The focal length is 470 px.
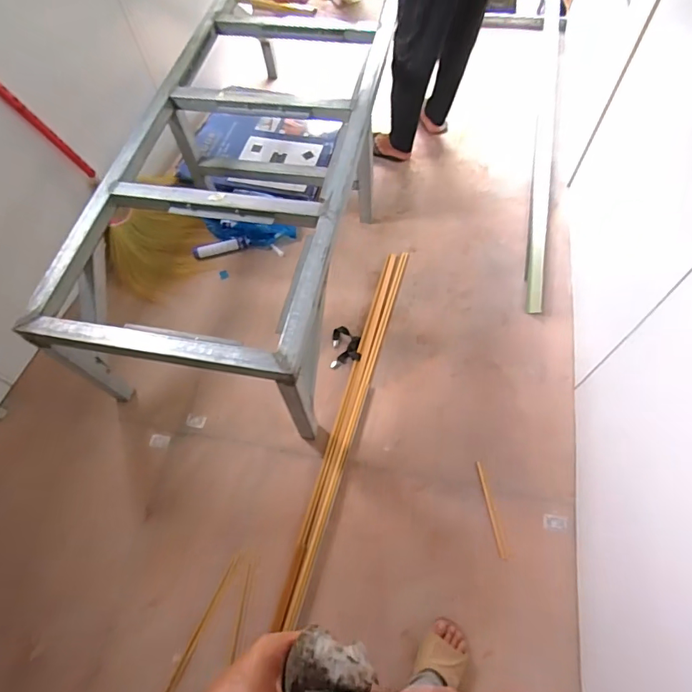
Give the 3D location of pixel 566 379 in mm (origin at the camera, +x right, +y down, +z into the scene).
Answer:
(715, 108, 1523)

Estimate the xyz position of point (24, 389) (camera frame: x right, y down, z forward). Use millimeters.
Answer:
(-1114, 150, 1630)

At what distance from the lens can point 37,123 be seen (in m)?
1.44

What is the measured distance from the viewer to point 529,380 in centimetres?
152.9

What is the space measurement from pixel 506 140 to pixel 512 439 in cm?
138.3

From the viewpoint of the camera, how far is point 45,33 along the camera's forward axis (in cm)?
146.8

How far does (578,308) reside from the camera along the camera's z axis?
1.77 metres

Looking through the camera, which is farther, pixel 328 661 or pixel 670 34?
pixel 670 34

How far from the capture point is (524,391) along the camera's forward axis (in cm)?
151.1

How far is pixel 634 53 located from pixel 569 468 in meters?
1.35

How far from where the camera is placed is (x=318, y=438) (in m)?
1.46

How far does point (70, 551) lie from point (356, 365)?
1.00 metres

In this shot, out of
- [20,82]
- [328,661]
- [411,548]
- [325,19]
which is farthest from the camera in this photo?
[325,19]

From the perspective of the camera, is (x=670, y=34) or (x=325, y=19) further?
(x=325, y=19)

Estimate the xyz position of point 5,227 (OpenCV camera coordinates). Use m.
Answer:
(-1.094, -0.380, 1.511)

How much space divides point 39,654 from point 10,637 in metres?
0.10

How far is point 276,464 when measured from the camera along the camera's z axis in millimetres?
1510

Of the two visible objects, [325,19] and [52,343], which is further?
[325,19]

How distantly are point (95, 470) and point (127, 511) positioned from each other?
16.4 centimetres

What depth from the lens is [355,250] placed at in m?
1.84

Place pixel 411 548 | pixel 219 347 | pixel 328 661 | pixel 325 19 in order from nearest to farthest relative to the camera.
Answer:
pixel 328 661, pixel 219 347, pixel 411 548, pixel 325 19

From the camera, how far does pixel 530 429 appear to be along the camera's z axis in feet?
4.73

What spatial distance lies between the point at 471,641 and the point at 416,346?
0.87 meters
